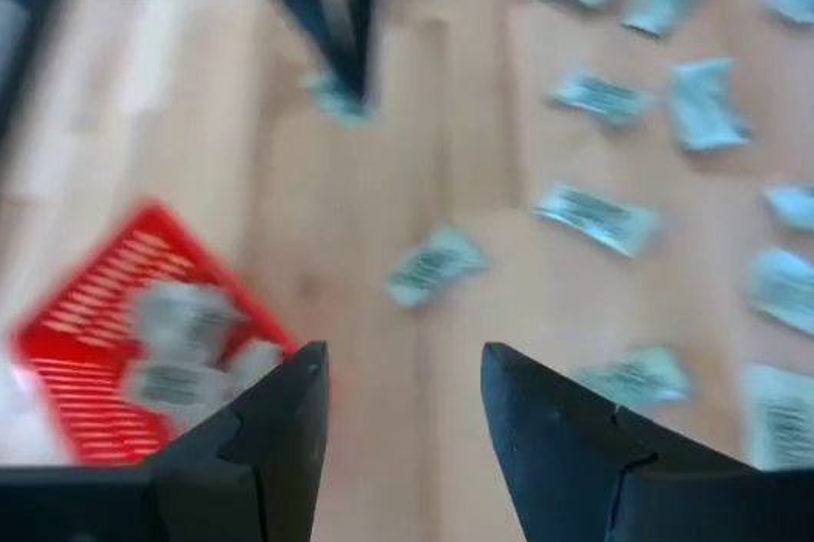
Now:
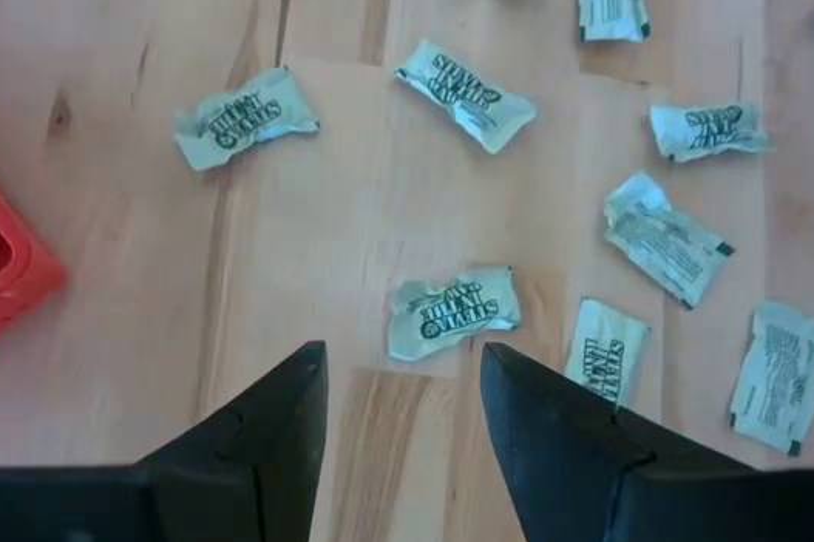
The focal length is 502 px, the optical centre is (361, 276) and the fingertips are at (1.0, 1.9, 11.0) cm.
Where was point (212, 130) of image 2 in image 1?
[410, 278]
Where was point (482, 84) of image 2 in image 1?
[609, 206]
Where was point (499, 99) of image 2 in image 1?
[627, 214]
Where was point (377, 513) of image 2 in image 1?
out of view
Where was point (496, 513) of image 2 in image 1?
out of view
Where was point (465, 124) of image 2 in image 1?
[603, 239]
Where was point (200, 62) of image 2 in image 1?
[392, 232]
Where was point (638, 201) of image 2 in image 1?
[781, 271]
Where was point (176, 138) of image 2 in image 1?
[387, 287]
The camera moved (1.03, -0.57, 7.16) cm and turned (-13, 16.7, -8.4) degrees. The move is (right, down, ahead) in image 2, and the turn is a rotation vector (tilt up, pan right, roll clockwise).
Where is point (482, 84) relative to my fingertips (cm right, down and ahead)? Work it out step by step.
In image 1: (609, 206)
Lens distortion: small
With the camera's turn undone = (609, 206) rotated by (13, -16.7, 8.4) degrees = (468, 122)
Parallax in y = 122 - 84 = 38 px
Pixels from centre = 122 - 276 = -154 px
Depth = (focal length * move down - pixels from centre * move ahead) / parallax = (502 * (-0.57) - (-154) * 7.16) / 38 = (-286.14 - (-1102.64)) / 38 = 816.5 / 38 = 21.5 cm
Right of the camera = (x - centre x) * depth / focal length = (482 - 361) * 21.5 / 502 = 5.2 cm
Down from the camera = (y - centre y) * depth / focal length = (84 - 276) * 21.5 / 502 = -8.2 cm
Offset = (right, down, depth) - fingertips = (5.2, -8.2, 21.5) - (1.0, 1.9, 11.0) = (4.2, -10.1, 10.5) cm
Between the fingers? no
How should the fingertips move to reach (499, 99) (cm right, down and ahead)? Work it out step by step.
In image 1: (627, 214)
Lens distortion: small
With the camera's turn undone = (627, 214) rotated by (13, -16.7, 8.4) degrees = (482, 134)
Parallax in y = 134 - 99 = 35 px
Pixels from centre = 134 - 276 = -142 px
Depth = (focal length * move down - pixels from centre * move ahead) / parallax = (502 * (-0.57) - (-142) * 7.16) / 35 = (-286.14 - (-1016.72)) / 35 = 730.58 / 35 = 20.9 cm
Right of the camera = (x - centre x) * depth / focal length = (499 - 361) * 20.9 / 502 = 5.7 cm
Down from the camera = (y - centre y) * depth / focal length = (99 - 276) * 20.9 / 502 = -7.4 cm
Offset = (right, down, depth) - fingertips = (5.7, -7.4, 20.9) - (1.0, 1.9, 11.0) = (4.7, -9.3, 9.9) cm
Between the fingers? no
